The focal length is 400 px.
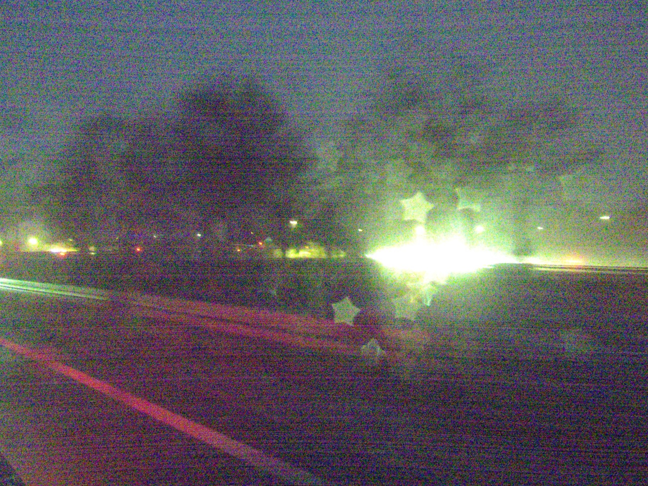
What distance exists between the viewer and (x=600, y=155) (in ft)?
91.2

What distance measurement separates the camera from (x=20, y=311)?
924cm

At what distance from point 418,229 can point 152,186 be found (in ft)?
75.6

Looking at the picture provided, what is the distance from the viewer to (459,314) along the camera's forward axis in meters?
9.53

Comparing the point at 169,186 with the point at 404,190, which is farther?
the point at 404,190

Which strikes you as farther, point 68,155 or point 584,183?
point 584,183

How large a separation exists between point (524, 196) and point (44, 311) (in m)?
32.3

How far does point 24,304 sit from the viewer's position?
10337 mm

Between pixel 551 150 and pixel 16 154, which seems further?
pixel 551 150

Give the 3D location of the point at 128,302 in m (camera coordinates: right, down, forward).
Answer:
(-5.62, 1.66, 11.27)

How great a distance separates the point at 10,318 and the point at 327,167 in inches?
943

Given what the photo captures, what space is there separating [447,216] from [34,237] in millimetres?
76750

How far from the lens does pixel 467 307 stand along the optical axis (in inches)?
416

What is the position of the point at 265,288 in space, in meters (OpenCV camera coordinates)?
(-2.24, 1.72, 15.37)

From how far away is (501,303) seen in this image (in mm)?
11172

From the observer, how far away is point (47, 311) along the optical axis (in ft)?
31.5

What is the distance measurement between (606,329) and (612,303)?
14.1 feet

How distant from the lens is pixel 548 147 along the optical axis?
29.8 m

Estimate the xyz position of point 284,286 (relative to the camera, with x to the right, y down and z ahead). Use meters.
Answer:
(-1.67, 1.79, 16.87)

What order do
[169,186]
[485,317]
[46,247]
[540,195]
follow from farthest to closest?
[46,247] → [540,195] → [169,186] → [485,317]

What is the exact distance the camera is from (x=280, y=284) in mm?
18144

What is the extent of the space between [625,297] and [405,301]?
6.99 metres

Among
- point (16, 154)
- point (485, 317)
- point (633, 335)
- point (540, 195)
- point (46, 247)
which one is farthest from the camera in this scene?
point (46, 247)
